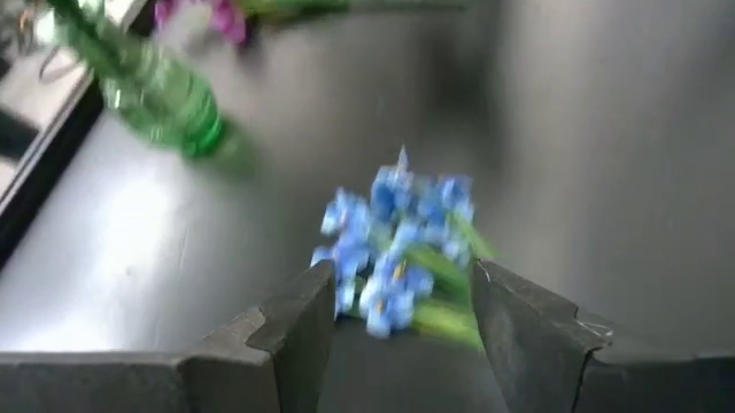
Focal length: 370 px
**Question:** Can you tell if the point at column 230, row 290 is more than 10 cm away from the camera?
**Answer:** Yes

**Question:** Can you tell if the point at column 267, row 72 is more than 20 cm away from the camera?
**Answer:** Yes

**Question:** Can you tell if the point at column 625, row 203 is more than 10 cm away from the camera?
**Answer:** Yes

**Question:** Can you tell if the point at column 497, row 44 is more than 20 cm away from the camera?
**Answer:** Yes

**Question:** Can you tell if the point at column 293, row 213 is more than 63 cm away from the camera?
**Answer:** No

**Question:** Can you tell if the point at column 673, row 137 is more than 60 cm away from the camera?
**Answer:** No

